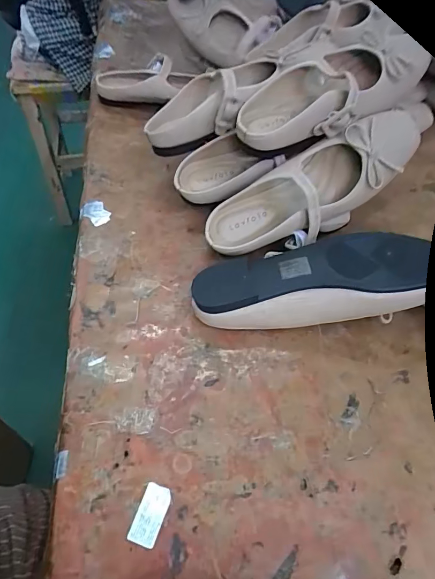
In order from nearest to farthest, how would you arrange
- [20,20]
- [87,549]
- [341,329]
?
[87,549] < [341,329] < [20,20]

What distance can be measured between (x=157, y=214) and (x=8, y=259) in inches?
43.25

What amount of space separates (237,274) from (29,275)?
1.13 m

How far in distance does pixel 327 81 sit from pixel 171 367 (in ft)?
1.16

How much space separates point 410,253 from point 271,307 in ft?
0.46

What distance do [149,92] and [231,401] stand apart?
481 mm

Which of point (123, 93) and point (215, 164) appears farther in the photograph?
point (123, 93)

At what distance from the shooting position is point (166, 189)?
0.51 meters

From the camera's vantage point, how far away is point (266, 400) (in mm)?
351

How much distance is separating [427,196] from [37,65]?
1037 millimetres

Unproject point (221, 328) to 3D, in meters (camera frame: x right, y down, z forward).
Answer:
(0.004, 0.038, 0.387)

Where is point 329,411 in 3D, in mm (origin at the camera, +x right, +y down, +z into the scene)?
(99, 108, 349)

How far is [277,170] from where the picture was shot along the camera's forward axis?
40.4 centimetres

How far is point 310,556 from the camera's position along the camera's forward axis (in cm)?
28.4

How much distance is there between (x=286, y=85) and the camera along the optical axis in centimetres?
42.2

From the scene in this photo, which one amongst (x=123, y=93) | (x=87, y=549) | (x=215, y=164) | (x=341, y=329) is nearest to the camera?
(x=87, y=549)

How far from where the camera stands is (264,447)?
0.33 m

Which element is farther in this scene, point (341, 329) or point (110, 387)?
point (341, 329)

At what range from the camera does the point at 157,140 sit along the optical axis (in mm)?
467

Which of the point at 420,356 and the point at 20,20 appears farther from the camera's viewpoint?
the point at 20,20

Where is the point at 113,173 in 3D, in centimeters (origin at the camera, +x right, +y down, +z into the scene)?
(-14.0, -15.6, 53.0)

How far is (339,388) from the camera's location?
36.2 cm

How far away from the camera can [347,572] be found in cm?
27.8
